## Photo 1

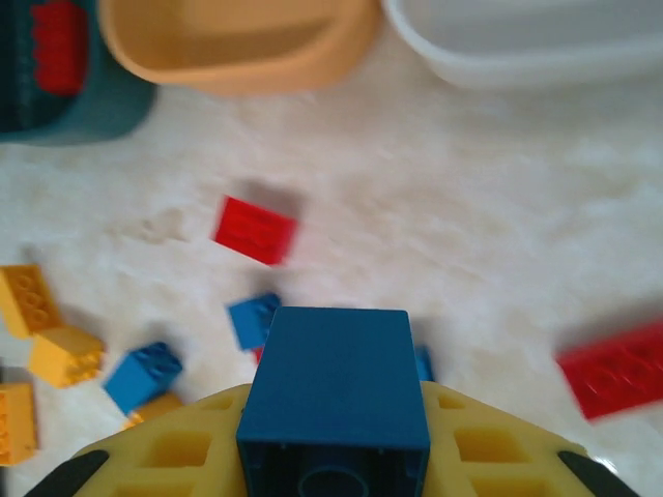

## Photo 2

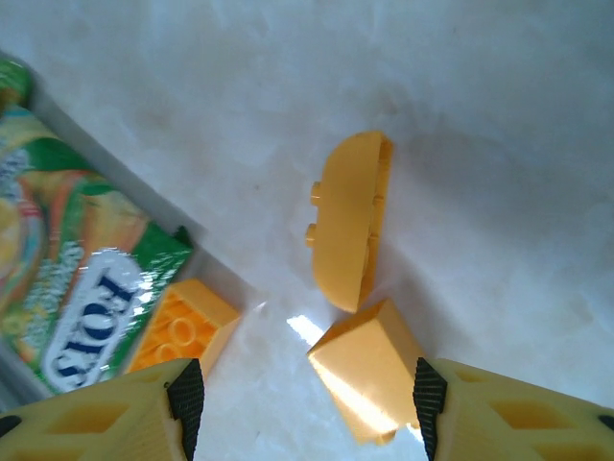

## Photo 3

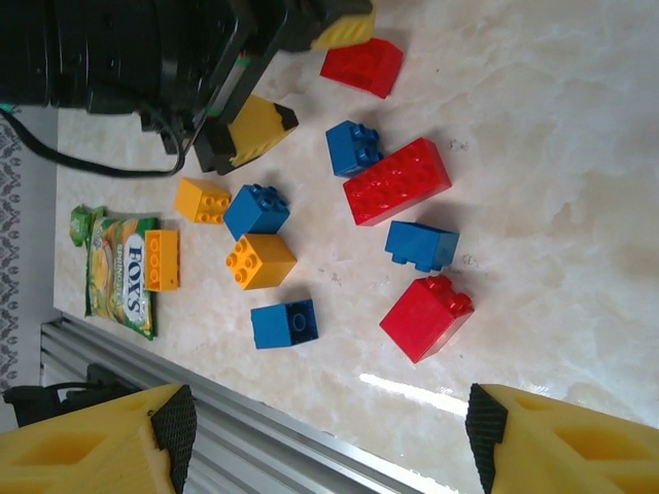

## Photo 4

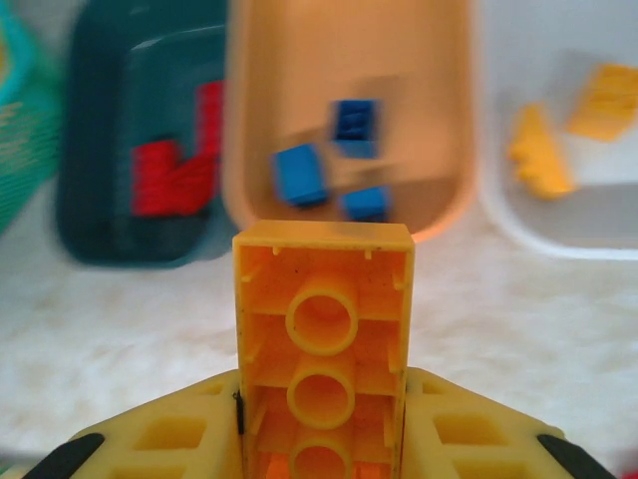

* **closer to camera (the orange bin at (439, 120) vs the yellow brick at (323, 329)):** yellow brick
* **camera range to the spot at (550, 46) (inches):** 11.1
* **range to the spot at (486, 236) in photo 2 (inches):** 5.7
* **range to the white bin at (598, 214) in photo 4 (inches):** 10.4
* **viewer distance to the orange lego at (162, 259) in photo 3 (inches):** 16.5
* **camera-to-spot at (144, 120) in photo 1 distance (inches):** 12.1
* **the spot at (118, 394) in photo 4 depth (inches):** 14.2
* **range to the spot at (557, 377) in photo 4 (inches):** 10.3
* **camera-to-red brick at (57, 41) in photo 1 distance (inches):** 12.0
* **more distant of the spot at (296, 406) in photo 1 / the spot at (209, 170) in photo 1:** spot at (209, 170) in photo 1
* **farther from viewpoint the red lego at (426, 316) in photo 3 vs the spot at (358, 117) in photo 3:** spot at (358, 117) in photo 3
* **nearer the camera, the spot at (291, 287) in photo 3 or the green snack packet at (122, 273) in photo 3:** spot at (291, 287) in photo 3
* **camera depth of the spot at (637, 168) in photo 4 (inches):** 10.3
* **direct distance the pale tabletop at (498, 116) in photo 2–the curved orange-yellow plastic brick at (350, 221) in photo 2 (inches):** 2.7
